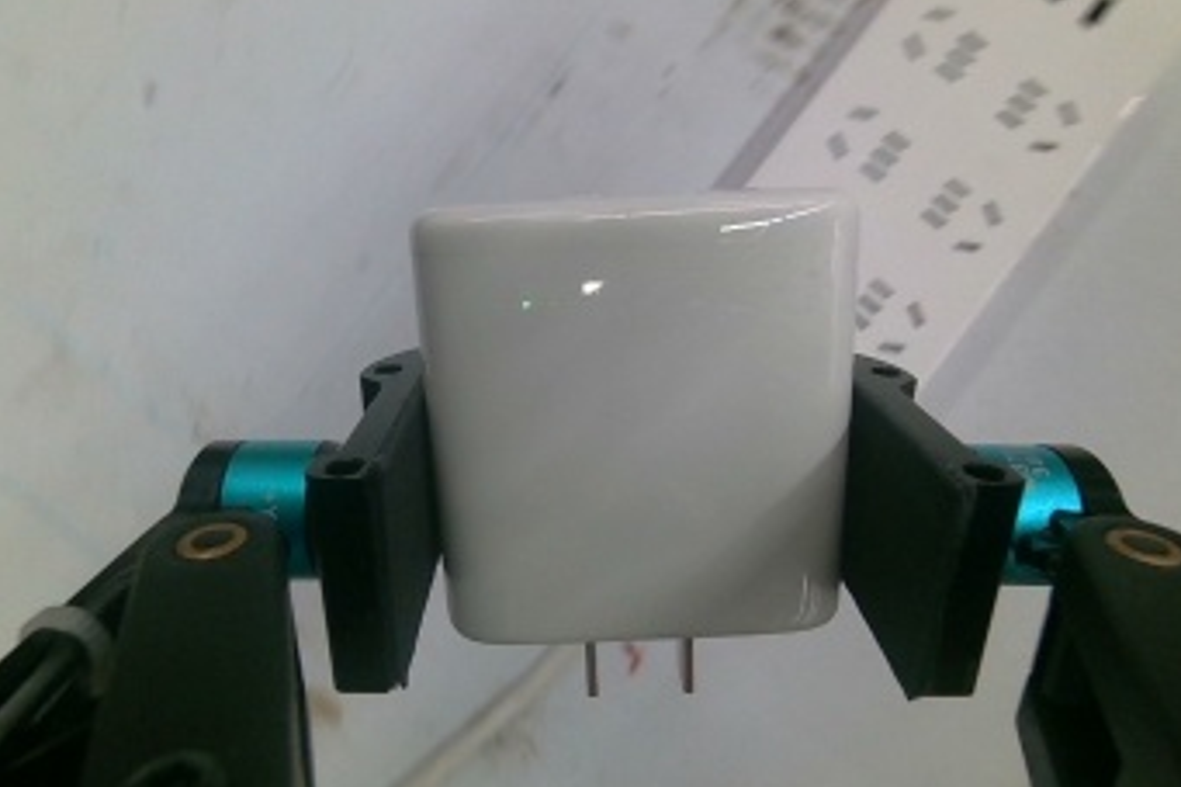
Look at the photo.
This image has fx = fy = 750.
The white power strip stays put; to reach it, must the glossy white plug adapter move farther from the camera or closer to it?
farther
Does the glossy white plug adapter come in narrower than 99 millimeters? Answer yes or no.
Yes.
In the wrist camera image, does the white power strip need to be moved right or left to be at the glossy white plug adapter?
left
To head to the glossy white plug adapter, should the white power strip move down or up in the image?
down
